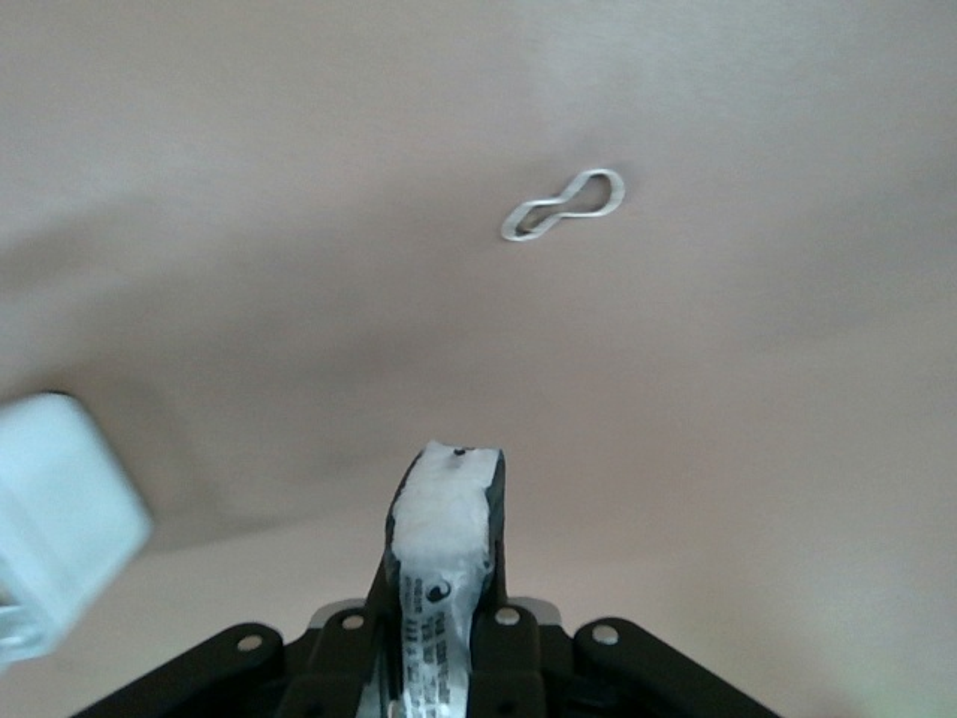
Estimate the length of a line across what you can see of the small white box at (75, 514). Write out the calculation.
True size ≈ 15.6 cm
Edges: (75, 400), (75, 621)
Size in pixels = 621 − 400 = 221 px
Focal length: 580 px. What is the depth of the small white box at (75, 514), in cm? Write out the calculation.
Depth = focal length × true size ÷ size in pixels = 580 × 15.6 ÷ 221 = 40.9 cm
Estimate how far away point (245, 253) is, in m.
0.38
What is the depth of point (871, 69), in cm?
31.1
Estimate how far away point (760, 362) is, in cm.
38.2
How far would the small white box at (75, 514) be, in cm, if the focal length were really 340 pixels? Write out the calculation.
Depth = focal length × true size ÷ size in pixels = 340 × 15.6 ÷ 221 = 24.0 cm
